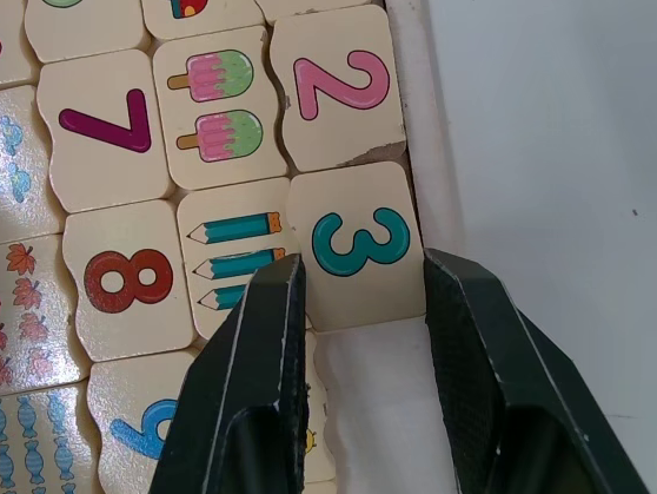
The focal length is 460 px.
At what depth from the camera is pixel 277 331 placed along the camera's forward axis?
0.071 m

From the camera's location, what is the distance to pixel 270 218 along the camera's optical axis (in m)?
0.106

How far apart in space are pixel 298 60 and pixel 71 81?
54mm

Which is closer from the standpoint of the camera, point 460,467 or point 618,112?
point 460,467

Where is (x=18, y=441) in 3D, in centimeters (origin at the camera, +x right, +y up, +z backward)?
(-7.6, -4.8, -10.9)

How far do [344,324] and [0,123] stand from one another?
9.4 centimetres

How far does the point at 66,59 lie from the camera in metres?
0.105

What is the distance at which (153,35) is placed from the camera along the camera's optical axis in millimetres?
104

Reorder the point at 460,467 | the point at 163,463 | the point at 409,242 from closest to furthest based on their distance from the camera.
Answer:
the point at 163,463 → the point at 460,467 → the point at 409,242

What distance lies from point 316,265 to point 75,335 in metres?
0.060

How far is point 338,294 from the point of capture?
0.105 m

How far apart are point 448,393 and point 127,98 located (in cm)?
9.4

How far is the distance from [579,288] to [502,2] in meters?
0.069

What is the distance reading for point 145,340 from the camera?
0.107 m

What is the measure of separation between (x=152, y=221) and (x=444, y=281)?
67 mm

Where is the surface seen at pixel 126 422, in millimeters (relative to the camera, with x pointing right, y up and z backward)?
(-49, -42, -108)

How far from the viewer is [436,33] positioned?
0.346 ft

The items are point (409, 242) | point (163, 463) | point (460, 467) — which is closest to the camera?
point (163, 463)

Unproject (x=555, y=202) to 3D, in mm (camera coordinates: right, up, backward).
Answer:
(53, 11, -108)

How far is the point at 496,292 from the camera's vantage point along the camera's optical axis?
75mm

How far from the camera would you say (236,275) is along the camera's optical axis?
106 mm

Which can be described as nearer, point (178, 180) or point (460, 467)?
point (460, 467)

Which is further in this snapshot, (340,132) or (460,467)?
(340,132)
